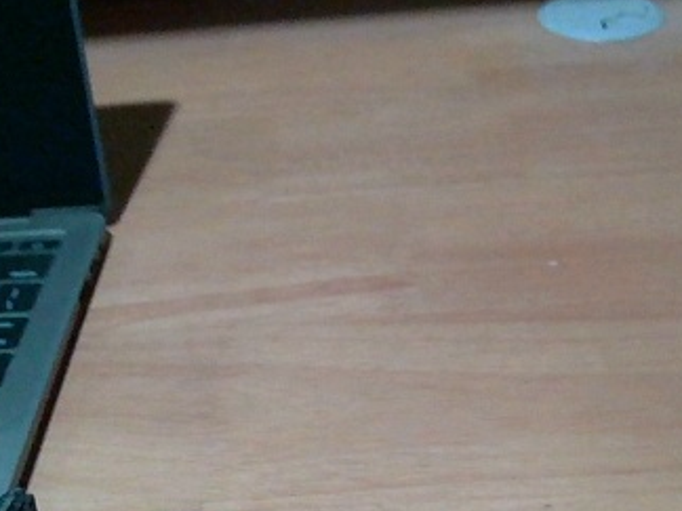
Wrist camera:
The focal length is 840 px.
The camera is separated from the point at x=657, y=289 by 31 cm.
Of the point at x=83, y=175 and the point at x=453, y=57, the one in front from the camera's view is the point at x=83, y=175.
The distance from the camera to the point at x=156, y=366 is 29 cm.
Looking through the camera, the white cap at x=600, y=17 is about 51 cm away.
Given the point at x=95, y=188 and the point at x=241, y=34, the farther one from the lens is the point at x=241, y=34.
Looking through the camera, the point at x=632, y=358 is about 28 cm away.
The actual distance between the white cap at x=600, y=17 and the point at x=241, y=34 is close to 21 cm.
